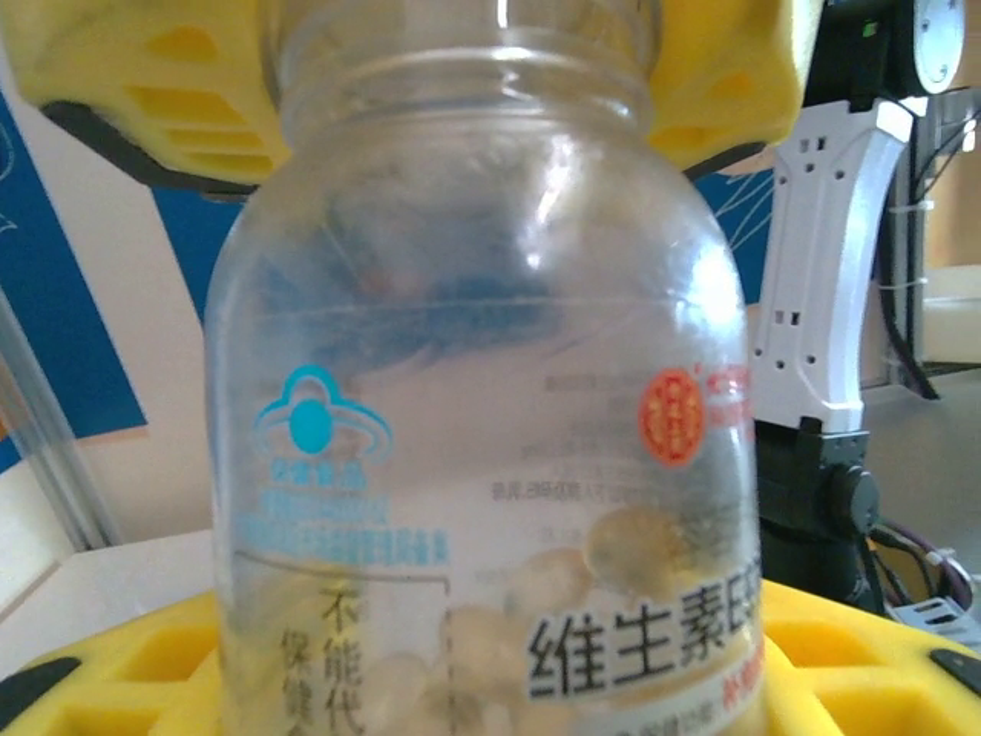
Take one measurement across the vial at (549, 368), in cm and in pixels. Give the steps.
Physical span ≈ 5.6 cm
Edges: (206, 368), (747, 368)
Span in the image = 747 − 206 = 541 px
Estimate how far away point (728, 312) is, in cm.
6.1
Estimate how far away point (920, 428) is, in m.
0.609
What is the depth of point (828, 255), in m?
0.352
